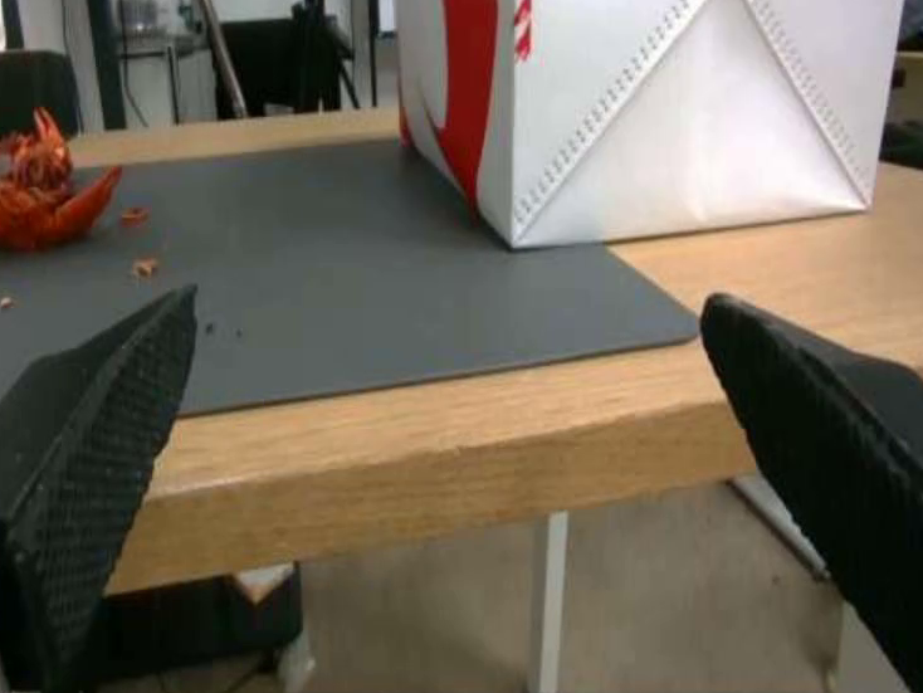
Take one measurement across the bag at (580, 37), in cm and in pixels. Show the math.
Real span ≈ 26.5 cm
Edge pixels: (397, 37), (894, 37)
Span in the image = 894 − 397 = 497 px
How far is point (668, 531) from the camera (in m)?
1.336
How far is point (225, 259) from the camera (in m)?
0.307
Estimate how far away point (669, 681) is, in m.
1.037
